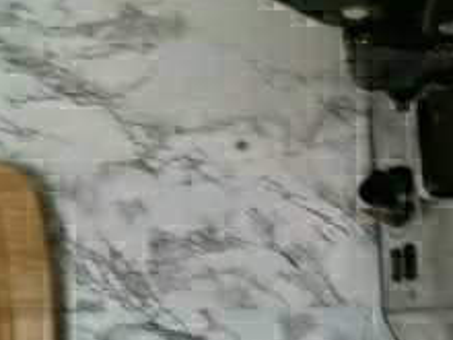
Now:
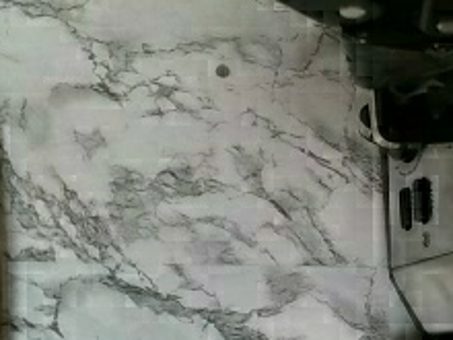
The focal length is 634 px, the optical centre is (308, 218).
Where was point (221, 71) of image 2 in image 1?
[240, 145]
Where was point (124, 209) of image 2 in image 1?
[160, 265]
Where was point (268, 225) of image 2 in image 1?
[280, 274]
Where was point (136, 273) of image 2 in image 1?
[171, 318]
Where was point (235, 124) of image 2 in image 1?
[252, 190]
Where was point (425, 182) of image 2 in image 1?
[411, 248]
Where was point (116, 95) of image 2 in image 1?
[153, 169]
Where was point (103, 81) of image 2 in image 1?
[142, 158]
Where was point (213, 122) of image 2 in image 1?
[233, 189]
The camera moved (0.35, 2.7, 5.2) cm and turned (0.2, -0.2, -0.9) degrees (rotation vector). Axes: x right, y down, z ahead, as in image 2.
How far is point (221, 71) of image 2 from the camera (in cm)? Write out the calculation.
In image 1: (240, 145)
Lens distortion: small
With the camera's turn undone = (240, 145) rotated by (-0.2, 0.2, 0.9) degrees = (243, 146)
Disparity in y = 146 - 71 = 75 px
Pixels from centre = 146 - 218 = -72 px
Depth = (focal length * move down - pixels from centre * move ahead) / disparity = (634 * 2.7 - (-72) * 5.2) / 75 = (1711.8 - (-374.4)) / 75 = 2086.2 / 75 = 27.8 cm
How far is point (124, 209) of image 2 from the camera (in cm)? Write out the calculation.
In image 1: (160, 265)
Lens distortion: small
With the camera's turn undone = (160, 265) rotated by (-0.2, 0.2, 0.9) degrees = (162, 265)
Disparity in y = 265 - 209 = 56 px
Pixels from centre = 265 - 218 = 47 px
Depth = (focal length * move down - pixels from centre * move ahead) / disparity = (634 * 2.7 - 47 * 5.2) / 56 = (1711.8 - 244.4) / 56 = 1467.4 / 56 = 26.2 cm
